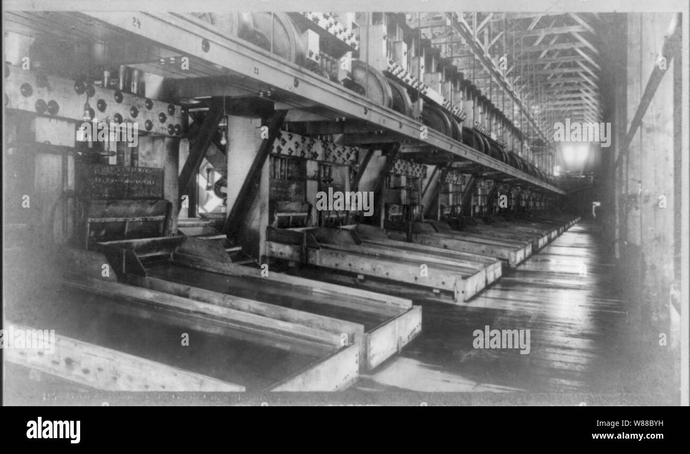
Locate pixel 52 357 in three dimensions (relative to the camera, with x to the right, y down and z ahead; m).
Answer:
(-1.21, 0.54, 2.07)

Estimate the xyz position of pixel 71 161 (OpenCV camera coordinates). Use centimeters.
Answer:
(-179, -43, 329)

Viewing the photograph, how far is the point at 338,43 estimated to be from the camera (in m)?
6.61

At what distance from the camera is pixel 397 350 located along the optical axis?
9.84 ft

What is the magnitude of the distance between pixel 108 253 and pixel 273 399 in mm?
1769

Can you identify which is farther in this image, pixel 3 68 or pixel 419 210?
pixel 419 210

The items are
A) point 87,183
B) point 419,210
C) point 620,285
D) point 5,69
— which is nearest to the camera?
point 5,69

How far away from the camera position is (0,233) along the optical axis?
227 centimetres

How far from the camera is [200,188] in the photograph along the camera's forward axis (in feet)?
25.8

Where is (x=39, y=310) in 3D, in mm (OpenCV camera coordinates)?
(-1589, 436, 2613)

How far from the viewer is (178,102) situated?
13.0ft

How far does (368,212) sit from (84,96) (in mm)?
4534

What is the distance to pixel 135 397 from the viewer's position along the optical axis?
197 cm

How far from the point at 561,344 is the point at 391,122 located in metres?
2.74

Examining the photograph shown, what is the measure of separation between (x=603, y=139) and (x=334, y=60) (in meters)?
4.07

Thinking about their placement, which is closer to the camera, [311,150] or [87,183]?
[87,183]

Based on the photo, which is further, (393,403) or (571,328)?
(571,328)

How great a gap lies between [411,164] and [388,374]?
6.10 meters

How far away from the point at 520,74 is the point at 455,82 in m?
3.96

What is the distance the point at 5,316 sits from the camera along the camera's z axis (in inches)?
91.1

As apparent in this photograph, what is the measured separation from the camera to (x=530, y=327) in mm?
3781

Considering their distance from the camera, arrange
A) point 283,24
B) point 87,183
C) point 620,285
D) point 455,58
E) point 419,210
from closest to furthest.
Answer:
point 87,183, point 283,24, point 620,285, point 419,210, point 455,58

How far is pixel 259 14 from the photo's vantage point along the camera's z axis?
409cm
